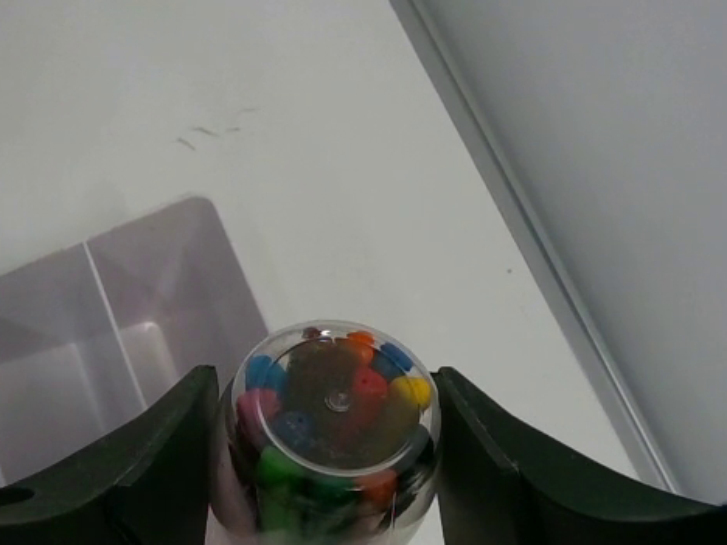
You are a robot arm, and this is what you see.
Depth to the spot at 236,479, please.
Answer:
112 millimetres
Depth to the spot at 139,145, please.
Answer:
385 millimetres
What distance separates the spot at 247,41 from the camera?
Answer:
460 millimetres
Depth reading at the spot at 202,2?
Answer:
456 millimetres
